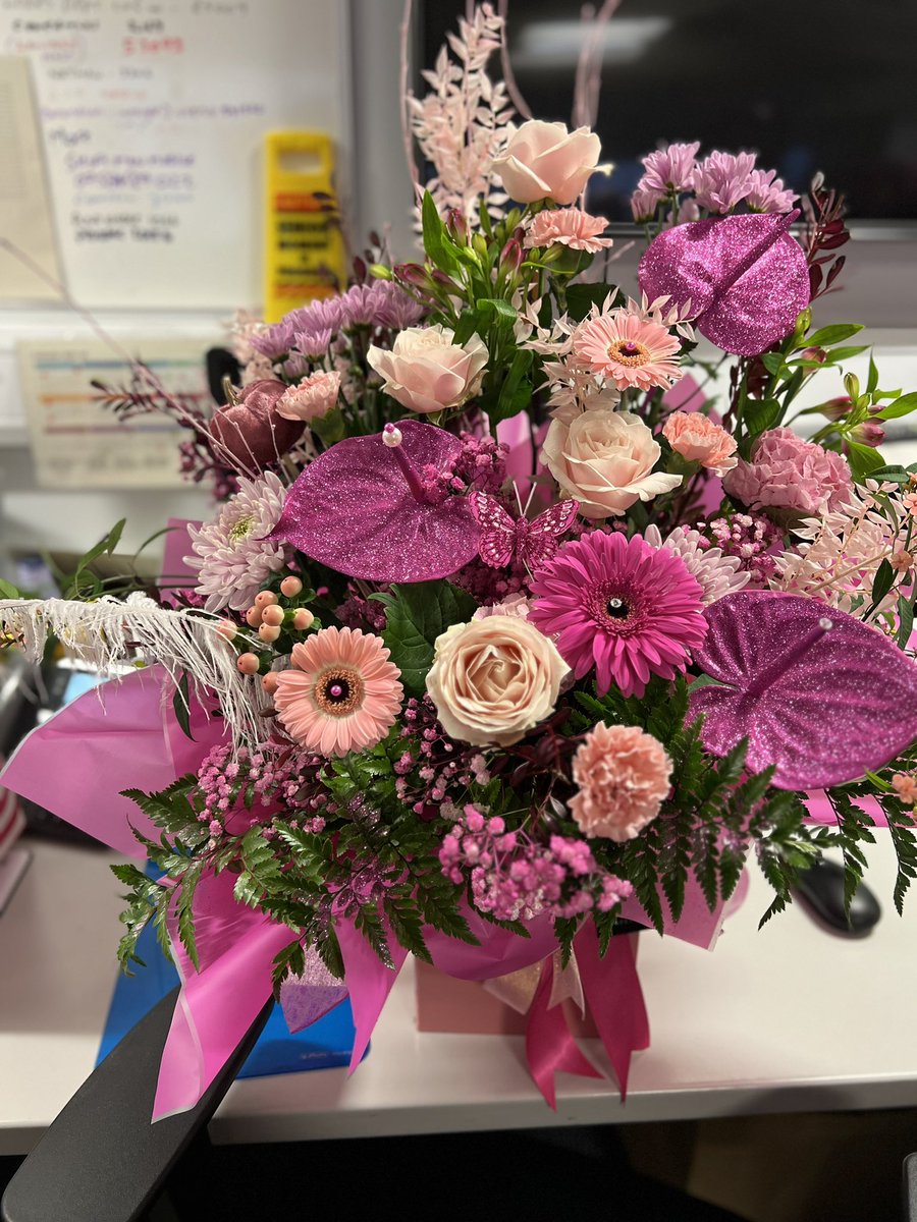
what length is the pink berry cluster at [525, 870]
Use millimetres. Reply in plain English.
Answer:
The actual length of the pink berry cluster at [525, 870] is close to 100mm.
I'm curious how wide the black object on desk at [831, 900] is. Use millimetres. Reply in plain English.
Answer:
From the image, the width of the black object on desk at [831, 900] is estimated at 52mm.
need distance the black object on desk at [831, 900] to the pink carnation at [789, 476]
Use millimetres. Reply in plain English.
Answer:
Measured in 3D, the distance from the black object on desk at [831, 900] to the pink carnation at [789, 476] is 471mm.
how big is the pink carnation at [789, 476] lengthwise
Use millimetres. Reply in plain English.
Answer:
In real life, the pink carnation at [789, 476] is about 77mm long.
